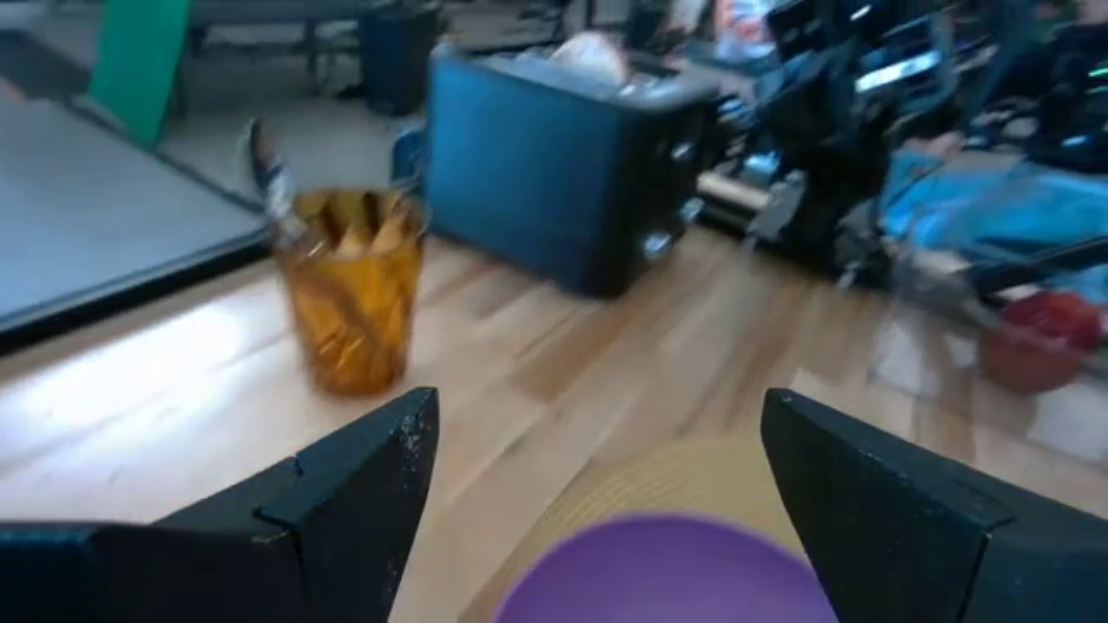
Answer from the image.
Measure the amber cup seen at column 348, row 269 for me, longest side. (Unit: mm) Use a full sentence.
End to end, the amber cup seen at column 348, row 269 spans about 130mm.
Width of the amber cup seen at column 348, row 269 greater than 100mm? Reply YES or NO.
NO
